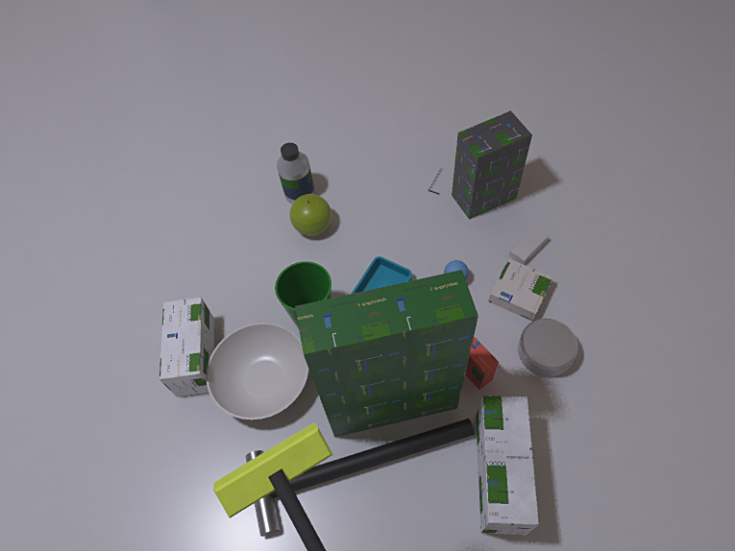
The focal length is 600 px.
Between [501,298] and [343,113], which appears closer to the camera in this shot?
[501,298]

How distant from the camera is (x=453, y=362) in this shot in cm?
72.3

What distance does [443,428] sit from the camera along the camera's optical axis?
2.790 feet

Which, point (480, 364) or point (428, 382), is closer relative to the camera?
point (428, 382)

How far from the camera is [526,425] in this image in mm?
779

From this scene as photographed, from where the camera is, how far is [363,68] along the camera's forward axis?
127.6 cm

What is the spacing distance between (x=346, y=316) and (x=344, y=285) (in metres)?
0.374

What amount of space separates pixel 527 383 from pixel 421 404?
181mm

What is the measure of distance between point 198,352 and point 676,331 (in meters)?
0.730

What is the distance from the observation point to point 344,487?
2.756ft

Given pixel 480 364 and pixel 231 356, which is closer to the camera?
pixel 480 364

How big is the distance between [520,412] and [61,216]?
886 mm

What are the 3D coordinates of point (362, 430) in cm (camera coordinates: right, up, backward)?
(-0.7, -22.7, -87.7)

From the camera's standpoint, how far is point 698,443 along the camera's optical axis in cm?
84.3

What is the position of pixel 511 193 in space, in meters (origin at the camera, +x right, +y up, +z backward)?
(0.254, 0.144, -1.056)

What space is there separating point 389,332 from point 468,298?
9.3 cm

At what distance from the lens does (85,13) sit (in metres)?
1.427

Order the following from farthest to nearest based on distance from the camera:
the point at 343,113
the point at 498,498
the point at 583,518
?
the point at 343,113, the point at 583,518, the point at 498,498

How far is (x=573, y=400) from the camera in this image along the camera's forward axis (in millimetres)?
884

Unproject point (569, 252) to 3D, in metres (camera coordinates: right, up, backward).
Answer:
(0.341, 0.038, -1.014)

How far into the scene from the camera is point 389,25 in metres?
1.343

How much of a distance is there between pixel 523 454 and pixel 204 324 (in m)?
0.499

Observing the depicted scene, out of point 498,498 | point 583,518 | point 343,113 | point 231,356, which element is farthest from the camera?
point 343,113
